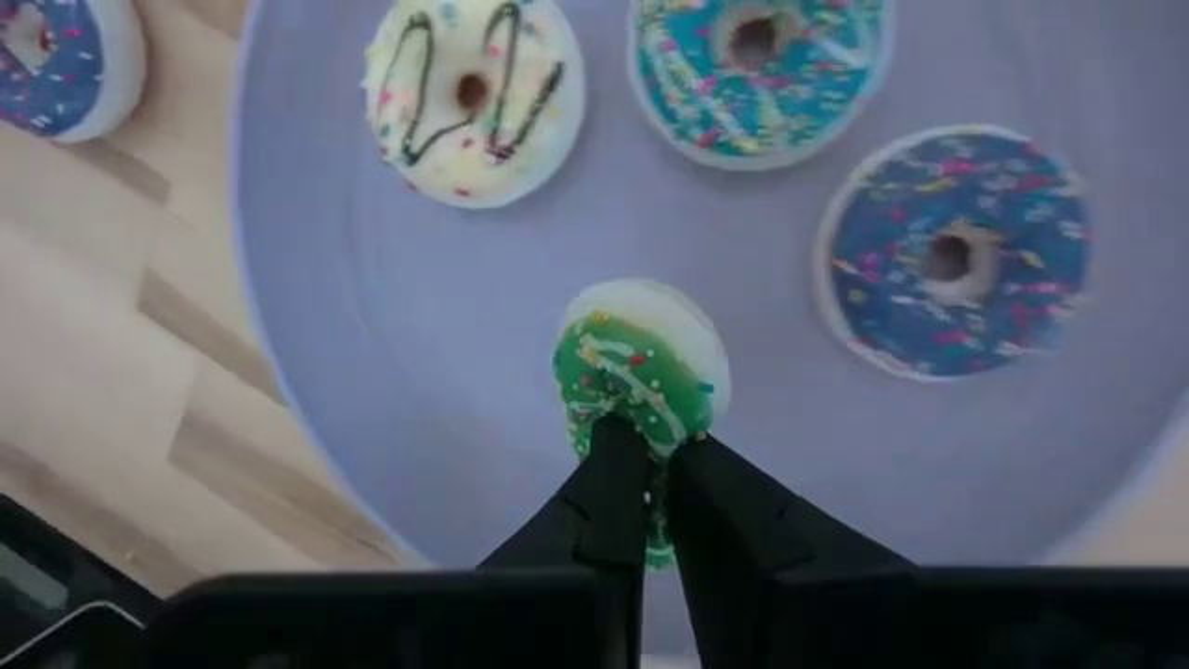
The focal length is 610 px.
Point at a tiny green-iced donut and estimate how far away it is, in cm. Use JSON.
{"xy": [641, 370], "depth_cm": 10.0}
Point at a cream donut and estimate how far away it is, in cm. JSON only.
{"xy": [472, 82], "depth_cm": 12.3}
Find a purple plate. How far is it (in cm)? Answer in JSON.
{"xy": [411, 290], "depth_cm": 15.0}
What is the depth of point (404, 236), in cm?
14.7
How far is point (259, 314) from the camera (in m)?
0.143
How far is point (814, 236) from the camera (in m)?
0.126
